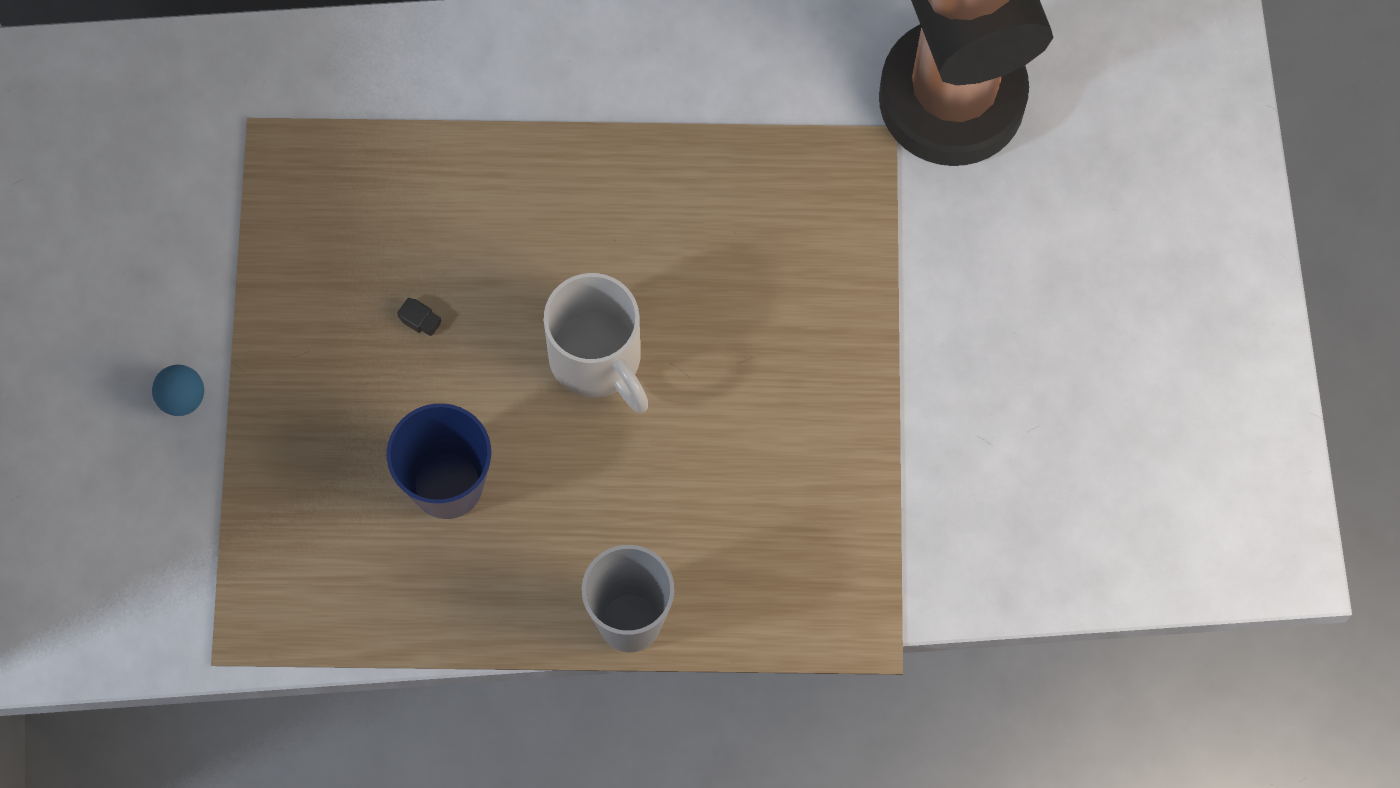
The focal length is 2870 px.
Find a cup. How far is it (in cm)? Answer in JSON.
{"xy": [440, 459], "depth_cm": 221.0}
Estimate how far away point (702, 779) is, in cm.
274.8
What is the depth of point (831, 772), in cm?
275.1
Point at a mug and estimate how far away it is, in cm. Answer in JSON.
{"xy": [595, 338], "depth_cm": 224.2}
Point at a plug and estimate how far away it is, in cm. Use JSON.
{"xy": [418, 317], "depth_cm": 223.6}
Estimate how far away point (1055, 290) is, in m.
2.265
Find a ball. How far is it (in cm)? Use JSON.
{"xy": [178, 390], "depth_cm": 219.3}
